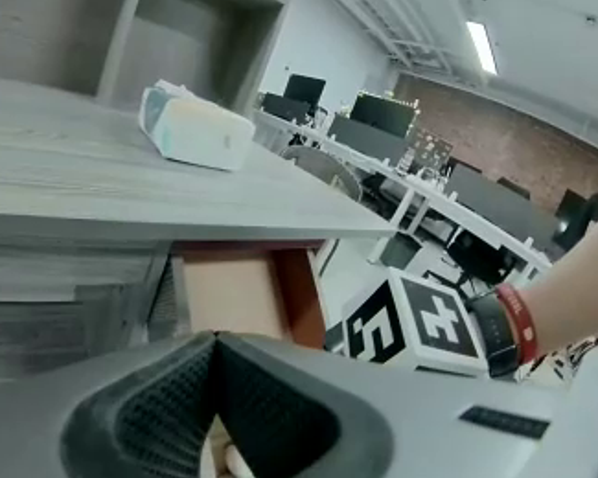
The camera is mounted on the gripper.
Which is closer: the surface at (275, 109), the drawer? The drawer
